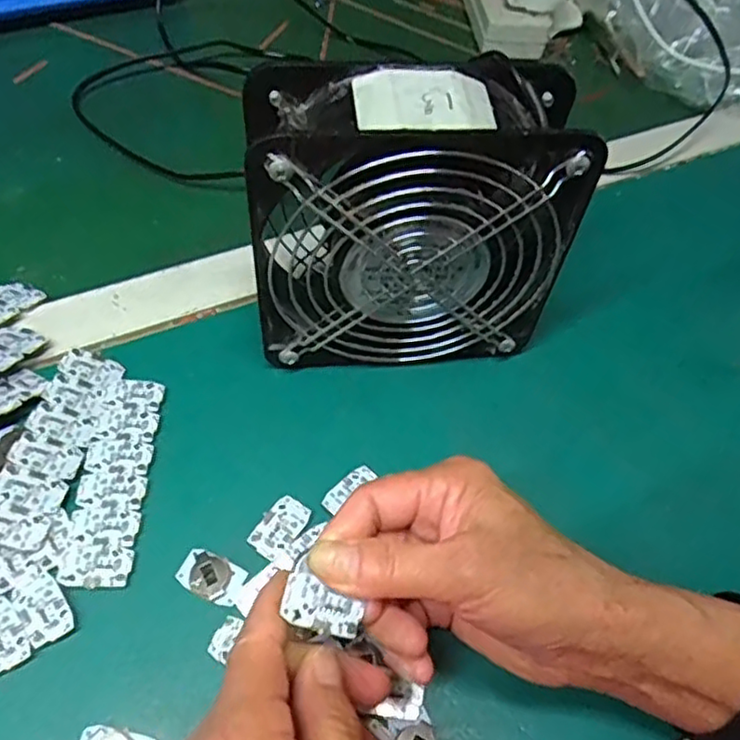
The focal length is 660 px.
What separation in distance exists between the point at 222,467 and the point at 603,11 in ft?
1.74

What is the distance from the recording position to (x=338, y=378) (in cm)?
36.1

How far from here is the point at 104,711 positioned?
0.26 m

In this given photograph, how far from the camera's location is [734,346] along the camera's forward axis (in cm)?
40.0

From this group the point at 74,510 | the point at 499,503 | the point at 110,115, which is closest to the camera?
the point at 499,503

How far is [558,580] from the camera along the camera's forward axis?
8.72 inches

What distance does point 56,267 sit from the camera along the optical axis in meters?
0.40

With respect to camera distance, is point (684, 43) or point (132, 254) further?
point (684, 43)

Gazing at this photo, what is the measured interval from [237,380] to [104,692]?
0.16m

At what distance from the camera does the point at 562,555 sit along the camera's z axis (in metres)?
0.23

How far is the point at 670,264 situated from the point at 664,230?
37 mm

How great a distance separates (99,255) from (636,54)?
45.6cm

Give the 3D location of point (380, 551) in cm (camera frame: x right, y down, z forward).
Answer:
(0.4, 6.4, 23.1)

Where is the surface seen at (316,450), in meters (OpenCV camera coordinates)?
(-0.028, 0.043, 0.345)

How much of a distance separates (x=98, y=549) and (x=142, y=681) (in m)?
0.06

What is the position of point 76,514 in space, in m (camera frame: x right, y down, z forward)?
(-0.134, 0.066, 0.301)

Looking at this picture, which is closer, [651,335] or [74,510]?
[74,510]

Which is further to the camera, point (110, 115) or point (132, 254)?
point (110, 115)

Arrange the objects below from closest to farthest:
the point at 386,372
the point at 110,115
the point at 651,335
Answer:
1. the point at 386,372
2. the point at 651,335
3. the point at 110,115

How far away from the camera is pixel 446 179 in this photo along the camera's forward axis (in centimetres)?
26.6

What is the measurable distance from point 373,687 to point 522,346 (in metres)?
0.20

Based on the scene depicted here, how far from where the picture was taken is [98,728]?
0.26 meters

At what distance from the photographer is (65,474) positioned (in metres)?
0.31
